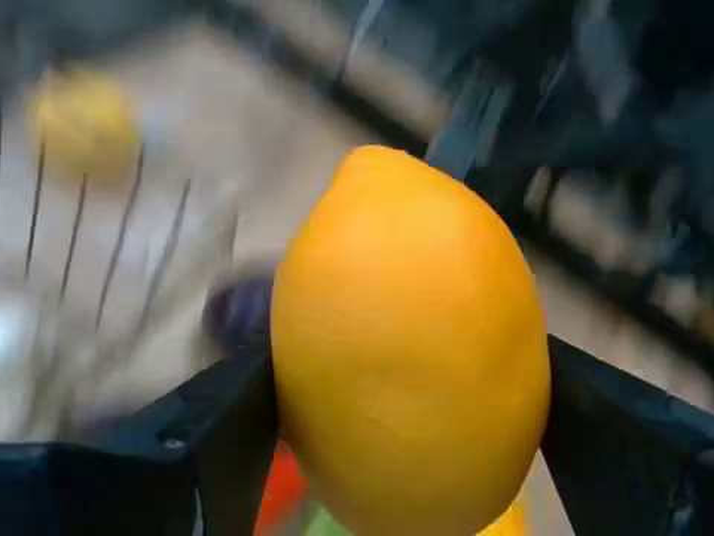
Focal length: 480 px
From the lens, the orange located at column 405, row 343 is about 3.1 inches away.
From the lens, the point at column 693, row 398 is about 19.9 inches away.
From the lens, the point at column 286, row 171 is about 16.7 inches away.
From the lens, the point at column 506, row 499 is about 3.4 inches away.
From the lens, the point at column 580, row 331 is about 19.0 inches away.
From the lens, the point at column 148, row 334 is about 11.3 inches away.
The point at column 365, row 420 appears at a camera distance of 3.1 inches.
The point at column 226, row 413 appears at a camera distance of 2.8 inches.
